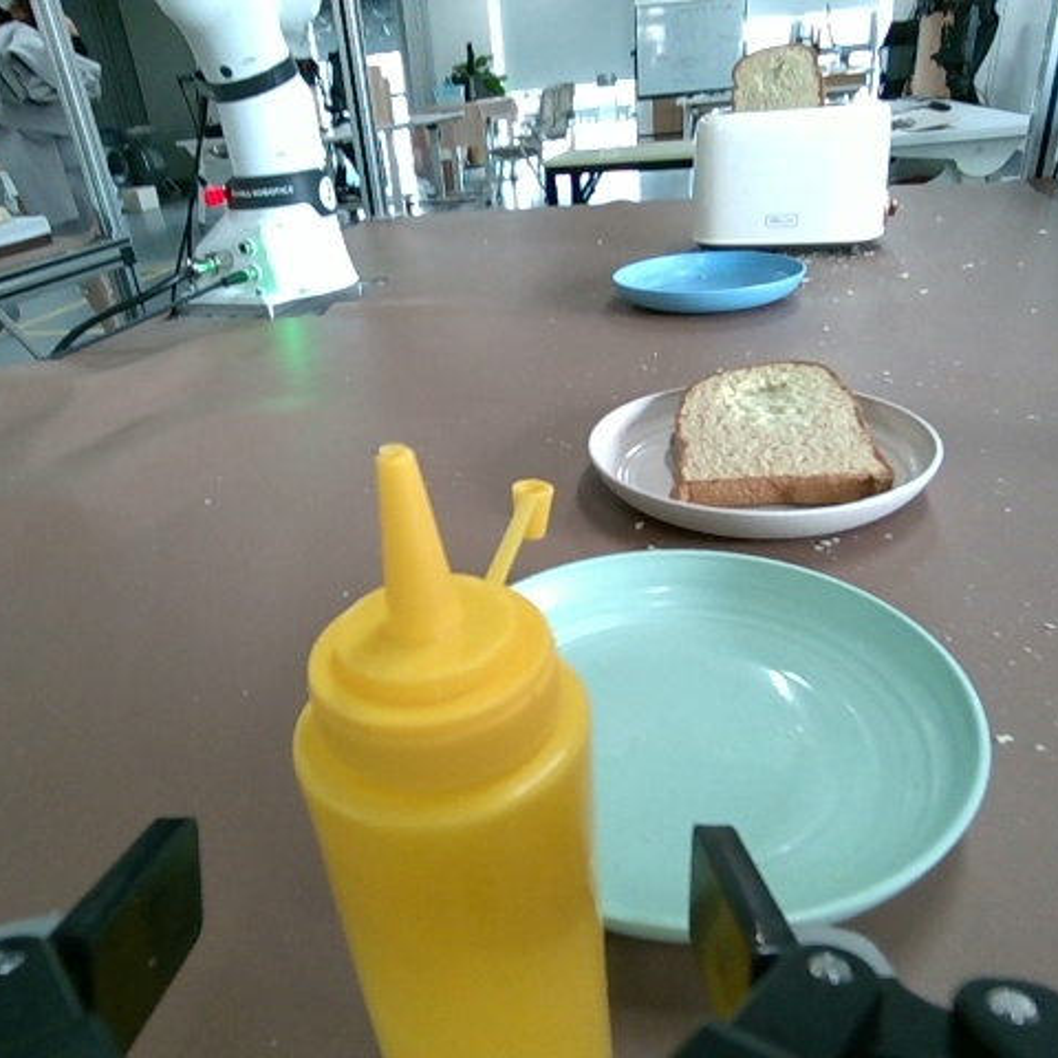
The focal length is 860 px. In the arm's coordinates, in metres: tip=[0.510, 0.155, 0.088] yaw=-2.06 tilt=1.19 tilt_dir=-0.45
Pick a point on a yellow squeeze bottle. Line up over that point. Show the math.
Yellow squeeze bottle: pixel (444, 759)
Where the gripper would land: (454, 843)
Error right in the picture ≈ 0.006 m
Error up in the picture ≈ -0.028 m (measured in the arm's xy plane; from this camera angle, the point appears above the landing spot)
Picture right, in the arm's axes = (cos(yaw), sin(yaw)) = (cos(-2.06), sin(-2.06)) = (-0.470, -0.883)
Picture up, in the arm's axes = (-sin(yaw), cos(yaw)) = (0.883, -0.470)
Move = error right × picture right + error up × picture up = 0.006 × (-0.470, -0.883) + (-0.028) × (0.883, -0.470) = (-0.028, 0.008) m
Goal = tip + move = (0.510, 0.155) + (-0.028, 0.008) = (0.482, 0.163) m
Length of the move = √((-0.028)² + 0.008²) = 0.029 m
Lined up before the move (within 0.02 m)? 0.029 ≥ 0.02, so no
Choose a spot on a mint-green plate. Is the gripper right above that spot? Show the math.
Mint-green plate: pixel (772, 704)
Where the gripper would land: (454, 843)
Error right in the picture ≈ 0.104 m
Error up in the picture ≈ 0.139 m
Picture right, in the arm's axes = (cos(yaw), sin(yaw)) = (cos(-2.06), sin(-2.06)) = (-0.470, -0.883)
Picture up, in the arm's axes = (-sin(yaw), cos(yaw)) = (0.883, -0.470)
Move = error right × picture right + error up × picture up = 0.104 × (-0.470, -0.883) + 0.139 × (0.883, -0.470) = (0.074, -0.157) m
Goal = tip + move = (0.510, 0.155) + (0.074, -0.157) = (0.584, -0.002) m
Length of the move = √(0.074² + (-0.157)²) = 0.174 m
Lined up (within 0.02 m)? 0.174 ≥ 0.02, so no
